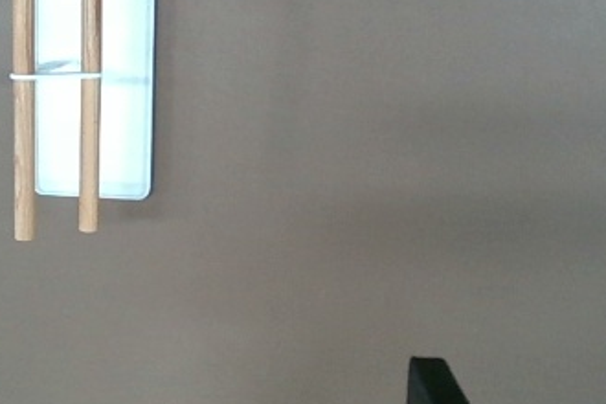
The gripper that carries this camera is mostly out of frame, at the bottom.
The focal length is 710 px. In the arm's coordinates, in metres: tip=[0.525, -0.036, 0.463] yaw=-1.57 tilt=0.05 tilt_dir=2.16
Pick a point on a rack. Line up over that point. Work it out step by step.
Rack: at (83, 63)
Going straight down, the gripper lands at: (252, 141)
Offset right in the image ≈ -0.120 m
Offset up in the image ≈ 0.072 m
Image right, in the arm's axes = (cos(yaw), sin(yaw)) = (cos(-1.57), sin(-1.57)) = (0.001, -1.000)
Image up, in the arm's axes = (-sin(yaw), cos(yaw)) = (1.000, 0.001)
Move = offset right * image right + offset up * image up = -0.120 * (0.001, -1.000) + 0.072 * (1.000, 0.001) = (0.072, 0.120) m
New position = tip + move = (0.525, -0.036) + (0.072, 0.120) = (0.597, 0.084) m
Distance to move = sqrt(0.072^2 + 0.120^2) = 0.140 m
Lined up before moving (within 0.02 m)? 0.140 >= 0.02, so no
